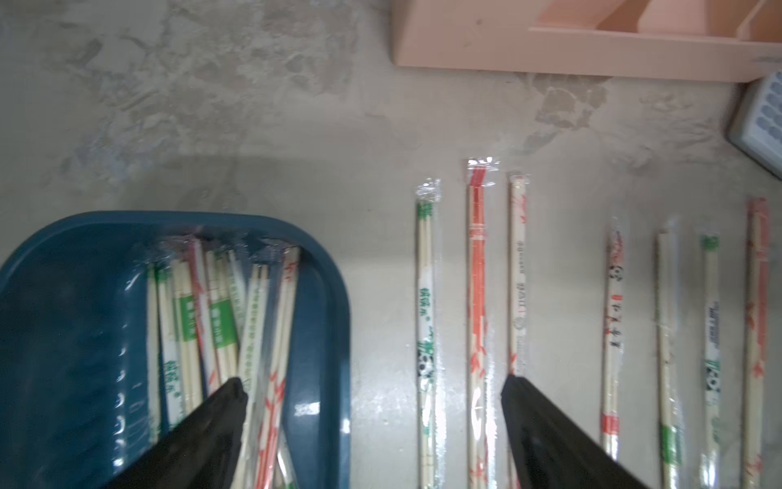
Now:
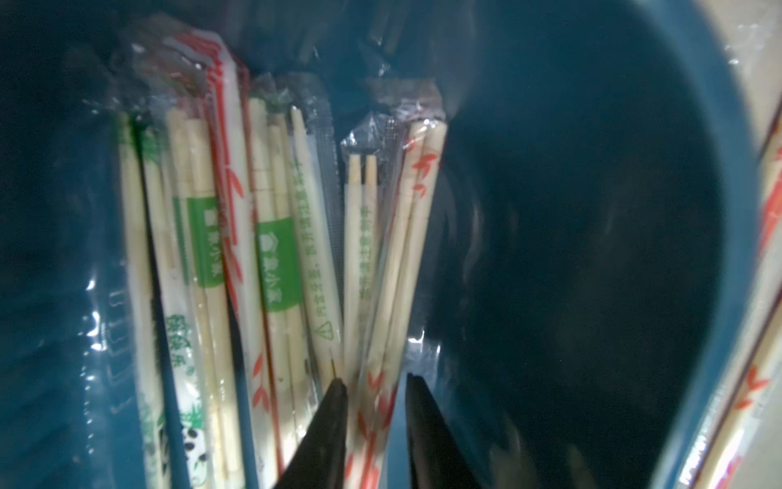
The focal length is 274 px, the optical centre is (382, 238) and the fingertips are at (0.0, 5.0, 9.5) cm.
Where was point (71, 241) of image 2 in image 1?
[118, 329]
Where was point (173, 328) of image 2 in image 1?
[168, 369]
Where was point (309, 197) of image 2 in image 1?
[238, 289]
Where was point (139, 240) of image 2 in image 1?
[154, 322]
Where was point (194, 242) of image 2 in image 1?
[181, 318]
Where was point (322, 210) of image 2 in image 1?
[244, 295]
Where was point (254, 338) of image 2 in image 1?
[210, 362]
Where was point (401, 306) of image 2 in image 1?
[284, 337]
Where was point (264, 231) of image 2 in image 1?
[214, 308]
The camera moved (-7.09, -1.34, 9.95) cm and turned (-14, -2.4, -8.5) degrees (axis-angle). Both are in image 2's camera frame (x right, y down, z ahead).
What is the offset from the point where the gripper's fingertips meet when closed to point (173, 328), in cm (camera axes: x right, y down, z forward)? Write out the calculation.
In image 1: (168, 369)
Lens distortion: small, but non-square pixels can throw off triangulation
Depth: about 9.5 cm
Right of the camera: about -7.2 cm
Down from the camera: about 2.9 cm
From the fingertips = (right, down, depth) - fingertips = (-7.2, 2.9, 9.5) - (0.0, 5.0, 9.5) = (-7.2, -2.1, 0.0) cm
If I closed now, would that point be between the fingertips? no
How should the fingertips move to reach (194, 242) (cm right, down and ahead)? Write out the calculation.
In image 1: (181, 318)
Lens distortion: small, but non-square pixels can throw off triangulation
Depth: about 8.5 cm
Right of the camera = (x - centre x) * depth / focal length = (194 - 382) * 8.5 / 274 = -5.8 cm
Down from the camera = (y - centre y) * depth / focal length = (242 - 238) * 8.5 / 274 = 0.1 cm
From the fingertips = (right, down, depth) - fingertips = (-5.8, 0.1, 8.5) - (0.0, 5.0, 9.5) = (-5.8, -4.9, -1.0) cm
If I closed now, would that point be between the fingertips? no
